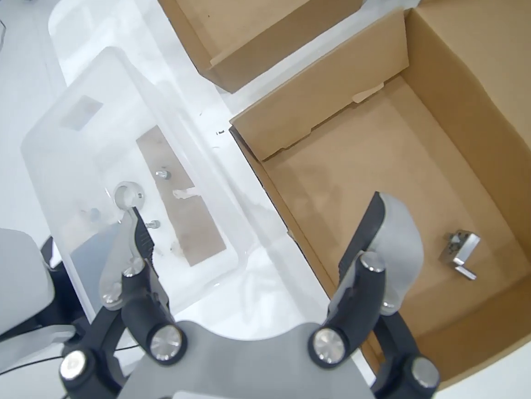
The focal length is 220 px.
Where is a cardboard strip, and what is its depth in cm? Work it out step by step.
Position in the image: (191, 225)
Edge pixels: (145, 133), (208, 258)
Size in the image = sqrt((208 - 145)^2 + (258 - 133)^2) = 140 px
True size ≈ 21.6 cm
Depth = focal length * true size / size in the image = 220 * 21.6 / 140 = 33.9 cm
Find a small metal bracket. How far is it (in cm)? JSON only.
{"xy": [460, 249], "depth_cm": 21.4}
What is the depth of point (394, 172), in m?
0.253
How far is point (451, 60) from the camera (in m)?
0.196
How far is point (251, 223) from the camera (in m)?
0.294
